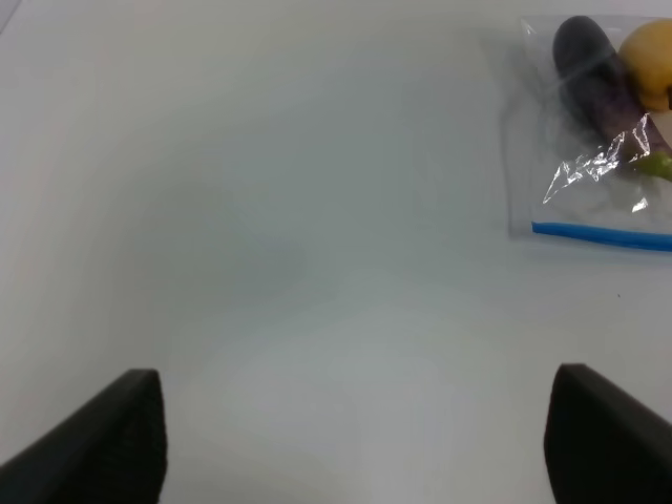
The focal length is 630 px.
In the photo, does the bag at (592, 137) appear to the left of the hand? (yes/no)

no

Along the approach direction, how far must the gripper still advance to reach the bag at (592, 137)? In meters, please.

roughly 0.397 m

